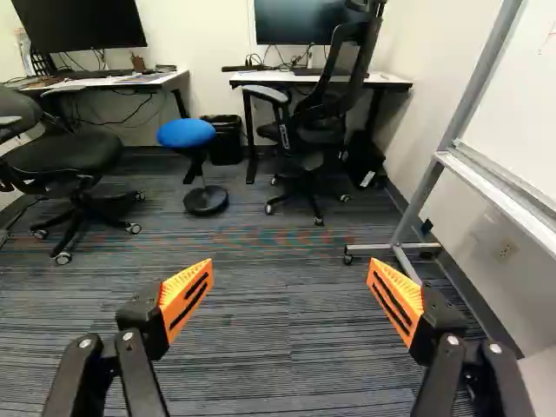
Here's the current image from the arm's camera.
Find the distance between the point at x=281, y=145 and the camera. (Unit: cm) 125.1 cm
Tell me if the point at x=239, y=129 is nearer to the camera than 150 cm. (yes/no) no
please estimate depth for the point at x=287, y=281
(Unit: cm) 110.4 cm
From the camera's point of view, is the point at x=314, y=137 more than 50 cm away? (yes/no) yes
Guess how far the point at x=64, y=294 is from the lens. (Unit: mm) 1023 mm
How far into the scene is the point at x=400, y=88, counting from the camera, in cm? 143.0 cm
